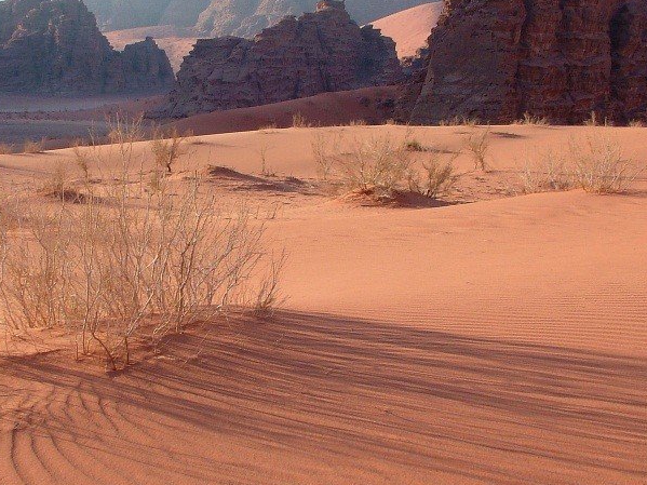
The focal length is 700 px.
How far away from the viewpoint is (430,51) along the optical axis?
33196mm

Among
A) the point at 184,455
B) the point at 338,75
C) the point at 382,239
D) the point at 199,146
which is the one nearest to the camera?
the point at 184,455

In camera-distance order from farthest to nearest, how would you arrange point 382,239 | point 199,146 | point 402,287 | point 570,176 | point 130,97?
point 130,97 → point 199,146 → point 570,176 → point 382,239 → point 402,287

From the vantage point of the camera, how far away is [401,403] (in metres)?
3.37

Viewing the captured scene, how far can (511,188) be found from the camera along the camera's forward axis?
15.3 metres

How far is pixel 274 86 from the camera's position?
4400 cm

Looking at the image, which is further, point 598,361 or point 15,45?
point 15,45

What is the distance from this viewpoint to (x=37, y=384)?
131 inches

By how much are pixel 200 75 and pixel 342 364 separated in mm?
43475

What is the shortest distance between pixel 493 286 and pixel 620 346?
1.73 metres

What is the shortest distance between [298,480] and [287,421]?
49 cm

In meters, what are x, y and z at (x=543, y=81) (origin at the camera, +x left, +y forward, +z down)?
(-8.93, 30.01, -6.62)

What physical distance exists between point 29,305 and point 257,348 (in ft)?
4.75

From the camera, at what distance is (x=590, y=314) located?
5019mm

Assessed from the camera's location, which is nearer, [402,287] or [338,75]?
[402,287]

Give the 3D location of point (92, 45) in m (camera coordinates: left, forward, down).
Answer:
(23.09, 67.29, -19.68)

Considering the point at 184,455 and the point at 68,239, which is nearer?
the point at 184,455

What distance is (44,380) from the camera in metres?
3.37

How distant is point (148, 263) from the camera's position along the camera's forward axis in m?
3.93

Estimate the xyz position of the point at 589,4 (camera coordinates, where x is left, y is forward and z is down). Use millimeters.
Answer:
(-10956, 30698, -9930)

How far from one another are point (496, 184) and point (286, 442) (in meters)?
13.9

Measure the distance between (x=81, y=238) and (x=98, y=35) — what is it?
72.5 metres

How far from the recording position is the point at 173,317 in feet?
13.2
